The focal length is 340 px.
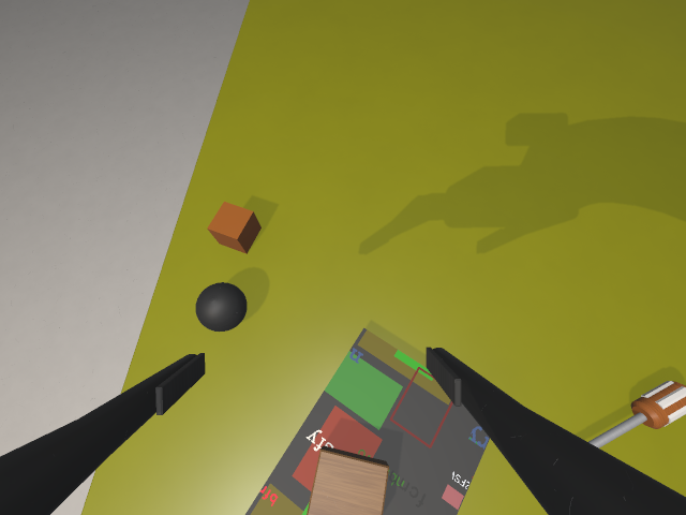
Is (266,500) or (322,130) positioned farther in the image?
(322,130)

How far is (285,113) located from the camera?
418 millimetres

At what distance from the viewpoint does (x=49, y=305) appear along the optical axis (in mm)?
1148

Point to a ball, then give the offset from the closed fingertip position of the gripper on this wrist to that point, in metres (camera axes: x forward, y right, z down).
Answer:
(221, 307), offset (0.122, -0.087, -0.006)

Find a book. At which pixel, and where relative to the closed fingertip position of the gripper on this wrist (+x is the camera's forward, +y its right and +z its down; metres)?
(386, 427), offset (0.108, 0.046, 0.085)

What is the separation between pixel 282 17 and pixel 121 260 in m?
1.070

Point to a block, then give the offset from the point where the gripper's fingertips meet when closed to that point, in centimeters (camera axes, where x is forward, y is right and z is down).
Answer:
(347,484), offset (7.2, 1.5, 10.5)

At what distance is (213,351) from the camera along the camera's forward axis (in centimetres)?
30.1

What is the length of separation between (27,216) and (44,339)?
1.736 feet

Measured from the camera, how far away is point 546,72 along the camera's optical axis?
0.436 metres

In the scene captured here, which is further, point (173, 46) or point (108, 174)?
point (173, 46)

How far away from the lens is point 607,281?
319 mm

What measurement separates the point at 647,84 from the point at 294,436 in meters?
0.578

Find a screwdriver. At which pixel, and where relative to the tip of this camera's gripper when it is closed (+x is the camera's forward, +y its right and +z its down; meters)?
[651,411], offset (0.101, 0.246, 0.070)

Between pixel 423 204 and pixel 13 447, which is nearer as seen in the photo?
pixel 423 204

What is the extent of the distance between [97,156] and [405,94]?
1.503 metres

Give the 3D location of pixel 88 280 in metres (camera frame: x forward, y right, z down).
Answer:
(1.182, -0.895, 0.081)

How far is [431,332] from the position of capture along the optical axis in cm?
30.4

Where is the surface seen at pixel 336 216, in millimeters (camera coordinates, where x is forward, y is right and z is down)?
(355, -7, -44)

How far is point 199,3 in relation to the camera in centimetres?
183.4

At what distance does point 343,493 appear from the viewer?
22.3 centimetres
